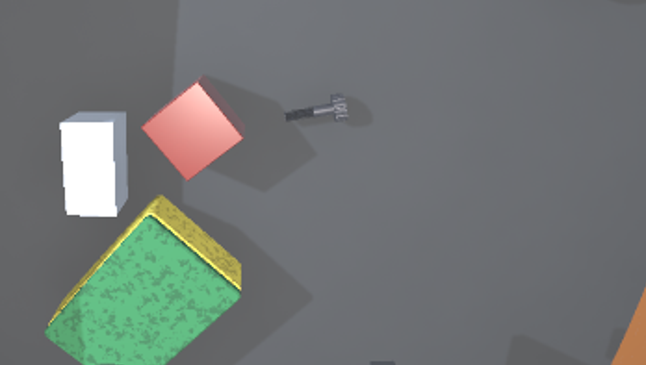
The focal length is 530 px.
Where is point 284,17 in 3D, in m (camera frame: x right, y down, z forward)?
(-0.018, -0.085, 0.264)

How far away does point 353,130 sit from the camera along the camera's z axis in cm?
28.6

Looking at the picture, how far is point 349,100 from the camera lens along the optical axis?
28.1 cm

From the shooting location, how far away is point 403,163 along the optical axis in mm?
295

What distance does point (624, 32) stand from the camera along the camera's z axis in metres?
0.286

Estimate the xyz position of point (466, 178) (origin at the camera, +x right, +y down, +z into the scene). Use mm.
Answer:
(83, -4, 302)

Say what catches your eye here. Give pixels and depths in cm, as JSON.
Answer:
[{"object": "bolt", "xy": [322, 110], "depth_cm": 27.0}, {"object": "sponge", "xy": [147, 295], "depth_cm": 25.9}, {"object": "block", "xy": [195, 128], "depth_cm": 24.1}]

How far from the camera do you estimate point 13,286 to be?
28.6 centimetres

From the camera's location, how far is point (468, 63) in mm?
282

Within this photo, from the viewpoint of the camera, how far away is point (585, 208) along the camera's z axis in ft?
1.043

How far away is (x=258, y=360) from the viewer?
1.058 feet
